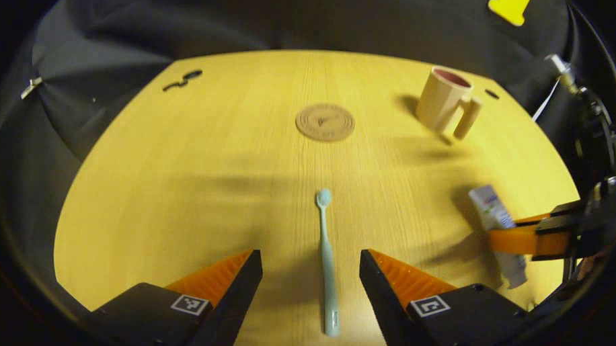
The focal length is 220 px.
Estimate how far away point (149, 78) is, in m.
0.470
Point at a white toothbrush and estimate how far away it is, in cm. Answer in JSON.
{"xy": [323, 196], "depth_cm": 23.8}
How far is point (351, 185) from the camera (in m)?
0.251
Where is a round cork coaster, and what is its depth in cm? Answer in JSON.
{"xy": [323, 121], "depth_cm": 33.2}
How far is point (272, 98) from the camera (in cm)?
37.7
